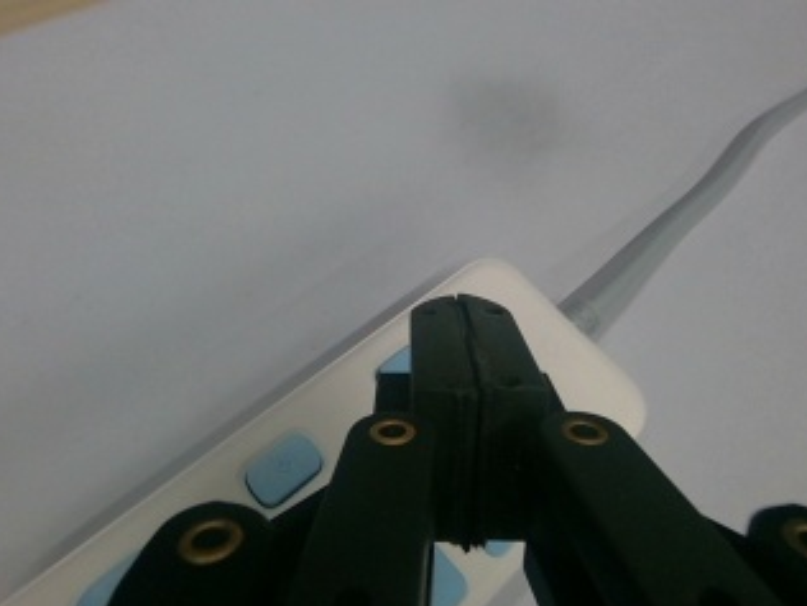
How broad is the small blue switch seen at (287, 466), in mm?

11

